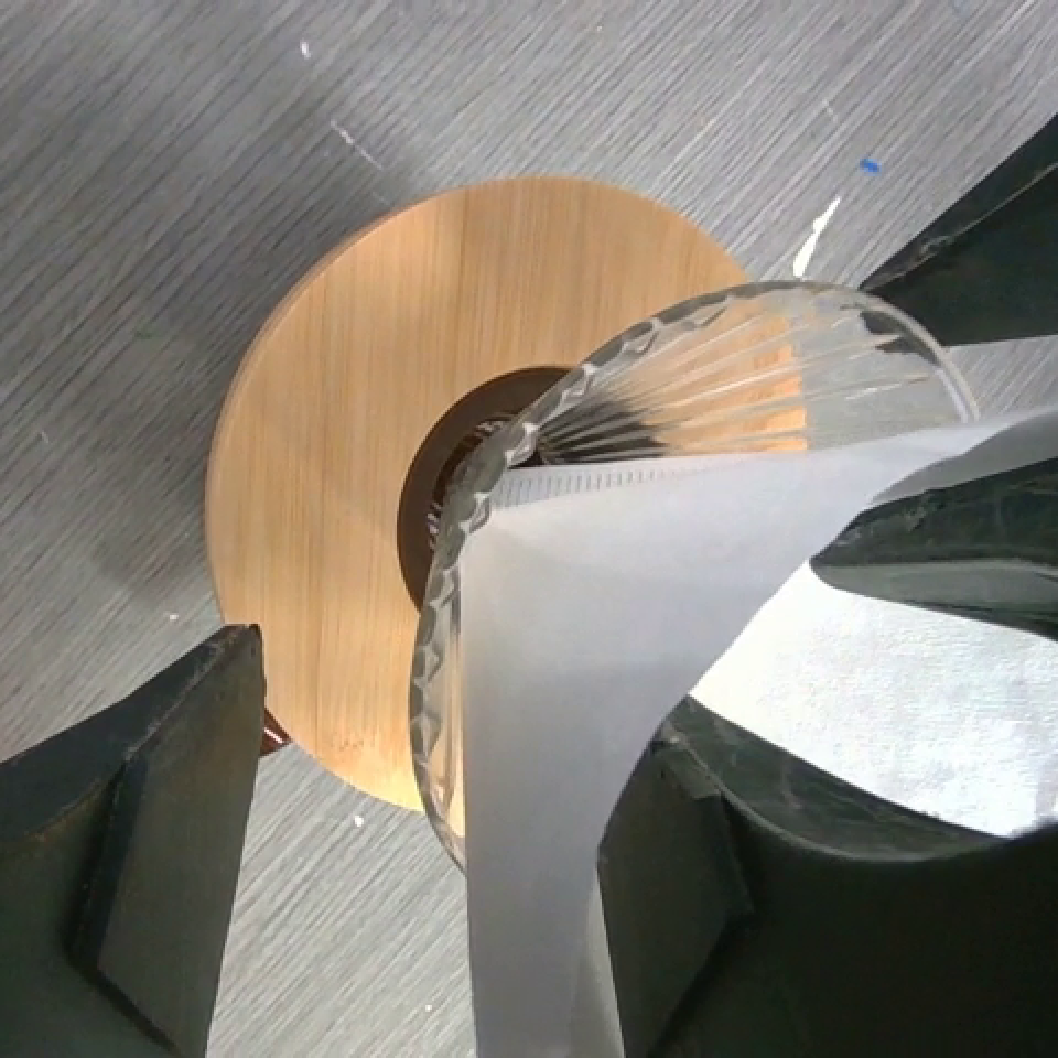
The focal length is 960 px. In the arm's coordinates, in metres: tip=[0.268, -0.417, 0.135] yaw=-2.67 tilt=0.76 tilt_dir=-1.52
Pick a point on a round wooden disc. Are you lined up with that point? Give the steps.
Round wooden disc: pixel (512, 270)
Where the gripper would land if lowered straight down: (376, 615)
Offset right in the image: about 0.024 m
Offset up in the image: about 0.058 m
Image right, in the arm's axes = (cos(yaw), sin(yaw)) = (cos(-2.67), sin(-2.67)) = (-0.891, -0.454)
Image up, in the arm's axes = (-sin(yaw), cos(yaw)) = (0.454, -0.891)
Move = offset right * image right + offset up * image up = 0.024 * (-0.891, -0.454) + 0.058 * (0.454, -0.891) = (0.005, -0.063) m
New position = tip + move = (0.268, -0.417) + (0.005, -0.063) = (0.273, -0.480) m
Distance to move = sqrt(0.005^2 + (-0.063)^2) = 0.063 m
Lined up (within 0.02 m)? 0.063 >= 0.02, so no
